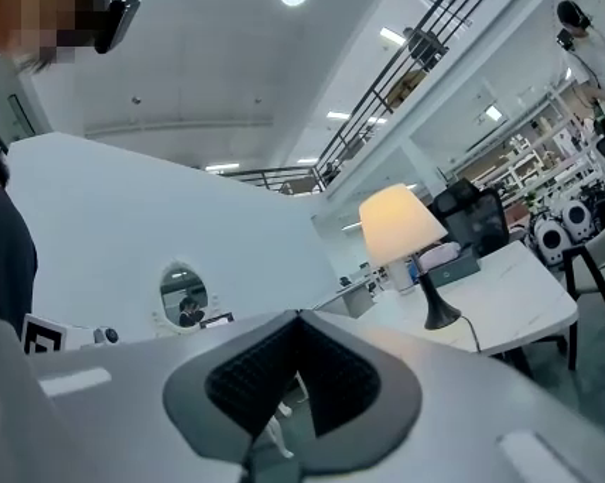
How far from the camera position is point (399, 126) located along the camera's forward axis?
3.021 m

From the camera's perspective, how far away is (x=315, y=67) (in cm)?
398.6

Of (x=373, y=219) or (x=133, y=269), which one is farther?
(x=133, y=269)

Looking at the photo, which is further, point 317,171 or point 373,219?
point 317,171

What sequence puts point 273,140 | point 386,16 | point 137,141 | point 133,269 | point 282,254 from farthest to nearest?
point 273,140 → point 137,141 → point 386,16 → point 282,254 → point 133,269

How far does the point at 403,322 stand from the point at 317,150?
7238 millimetres

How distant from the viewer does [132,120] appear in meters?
3.981

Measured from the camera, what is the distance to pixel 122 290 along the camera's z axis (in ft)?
5.379

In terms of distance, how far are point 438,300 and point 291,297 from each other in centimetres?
200.1

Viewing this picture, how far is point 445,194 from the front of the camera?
133.8cm

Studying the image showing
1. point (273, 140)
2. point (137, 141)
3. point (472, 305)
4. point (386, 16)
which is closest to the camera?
point (472, 305)

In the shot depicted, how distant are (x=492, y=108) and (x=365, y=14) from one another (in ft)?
10.125

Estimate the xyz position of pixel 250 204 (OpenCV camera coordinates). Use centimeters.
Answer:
(-64.0, -45.4, 257.0)

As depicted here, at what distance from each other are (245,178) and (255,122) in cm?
223.3

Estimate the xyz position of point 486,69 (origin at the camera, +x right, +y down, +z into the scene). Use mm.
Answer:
(2583, -2244, 1785)

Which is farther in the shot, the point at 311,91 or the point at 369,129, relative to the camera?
the point at 311,91

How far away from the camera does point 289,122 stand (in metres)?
5.611

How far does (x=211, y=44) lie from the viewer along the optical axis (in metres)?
3.087

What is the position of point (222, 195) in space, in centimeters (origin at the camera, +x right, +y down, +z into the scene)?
(-95.9, -53.2, 242.8)

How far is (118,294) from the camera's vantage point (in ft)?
5.274

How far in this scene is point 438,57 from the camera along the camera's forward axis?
2215 mm

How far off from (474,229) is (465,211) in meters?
0.139

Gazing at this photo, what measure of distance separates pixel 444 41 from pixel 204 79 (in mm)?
4914
